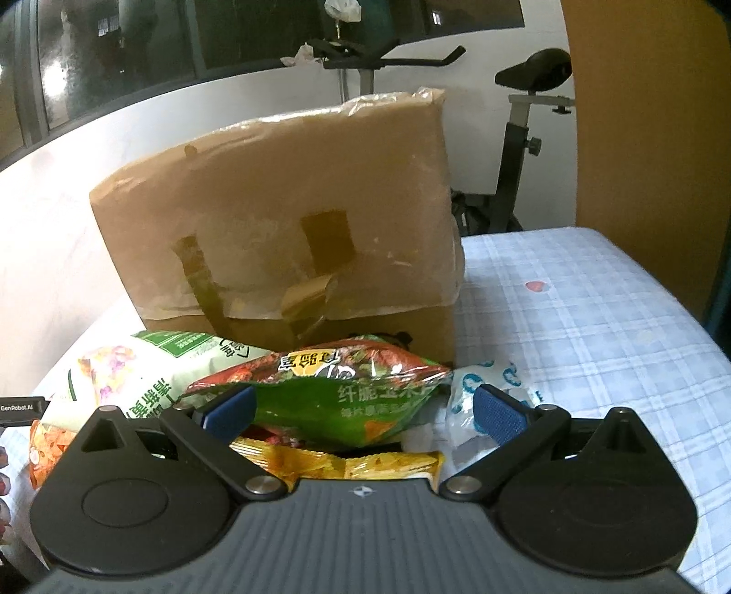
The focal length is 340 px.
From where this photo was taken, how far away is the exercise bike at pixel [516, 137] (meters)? The exercise bike at pixel [516, 137] has a depth from the camera of 0.797 meters.
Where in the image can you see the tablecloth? [585, 320]
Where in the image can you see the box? [283, 215]
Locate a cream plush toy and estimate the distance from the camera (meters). I can't find the cream plush toy in this picture.
